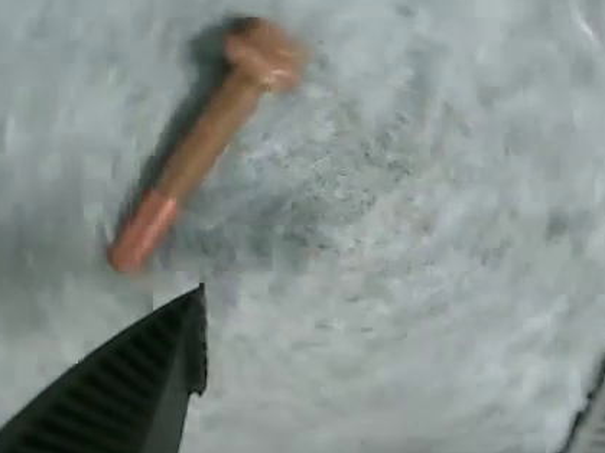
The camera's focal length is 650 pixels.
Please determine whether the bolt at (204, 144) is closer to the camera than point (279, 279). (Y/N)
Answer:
Y
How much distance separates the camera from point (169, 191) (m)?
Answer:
About 0.157 metres from the camera.
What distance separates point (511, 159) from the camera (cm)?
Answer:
Close to 17.0 centimetres.
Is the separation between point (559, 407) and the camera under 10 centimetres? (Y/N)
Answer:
N
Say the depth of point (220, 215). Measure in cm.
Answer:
It's roughly 17.0 centimetres from the lens.
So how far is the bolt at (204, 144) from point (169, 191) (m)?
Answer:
Somewhere around 0.015 metres.
